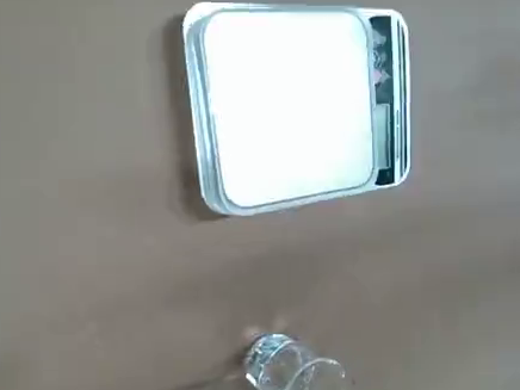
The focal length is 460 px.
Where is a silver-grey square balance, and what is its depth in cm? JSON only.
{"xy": [282, 75], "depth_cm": 33.6}
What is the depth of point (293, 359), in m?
0.39
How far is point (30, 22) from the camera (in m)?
0.29
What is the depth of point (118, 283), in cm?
34.7
